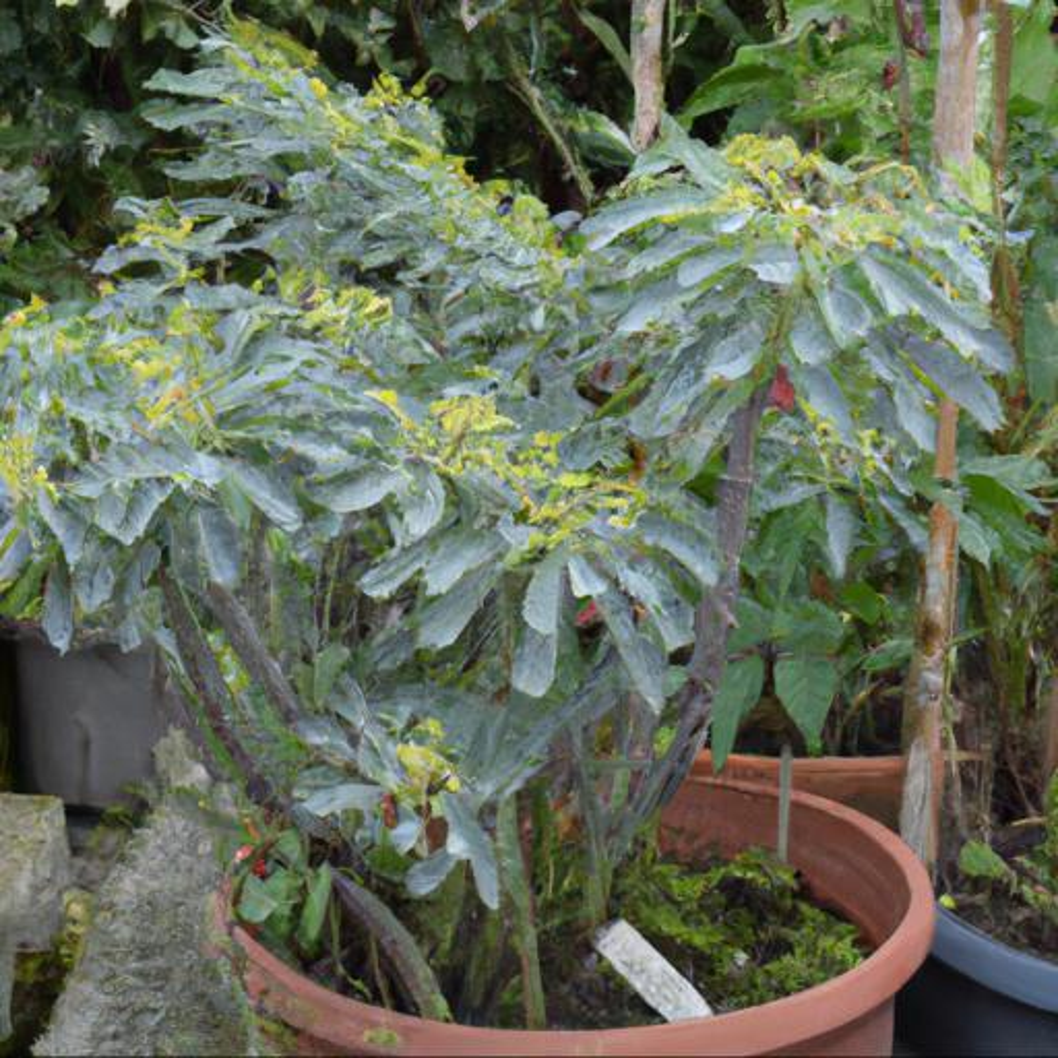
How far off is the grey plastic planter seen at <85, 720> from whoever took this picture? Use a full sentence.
The distance between the lens and the grey plastic planter seen at <85, 720> is 2.09 m.

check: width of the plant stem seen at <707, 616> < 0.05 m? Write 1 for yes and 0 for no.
1

